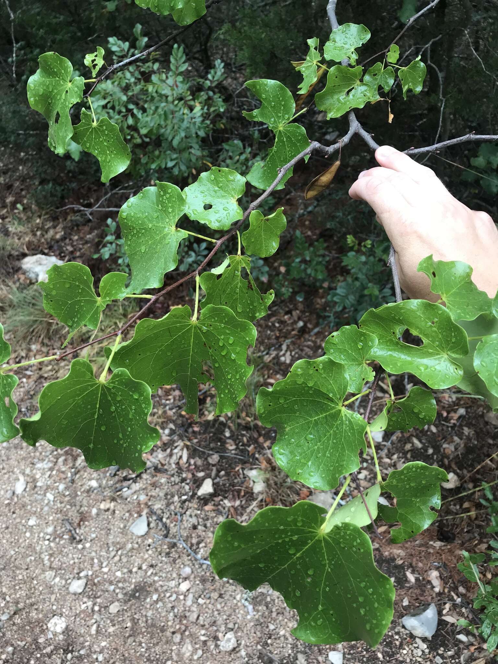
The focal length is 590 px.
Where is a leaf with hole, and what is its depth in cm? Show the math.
Location: (309, 571)
Edges: (222, 522), (391, 619)
Size in the image = sqrt((391 - 222)**2 + (619 - 522)**2) = 195 px
Physical size ~ 11.0 cm
Depth = focal length * physical size / size in the image = 590 * 11.0 / 195 = 33.3 cm
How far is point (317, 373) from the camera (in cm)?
34.9
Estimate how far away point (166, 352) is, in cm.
38.9
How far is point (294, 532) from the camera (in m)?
0.34
